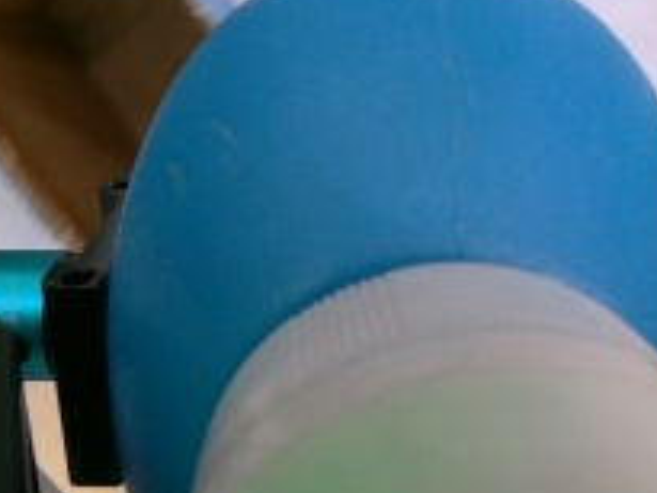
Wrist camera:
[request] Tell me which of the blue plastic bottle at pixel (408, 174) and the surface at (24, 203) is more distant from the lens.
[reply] the surface at (24, 203)
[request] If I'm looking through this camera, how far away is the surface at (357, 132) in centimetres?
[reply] 8.2 centimeters
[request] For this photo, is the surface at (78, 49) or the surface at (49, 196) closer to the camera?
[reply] the surface at (49, 196)
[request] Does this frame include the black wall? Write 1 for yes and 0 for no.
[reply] 0
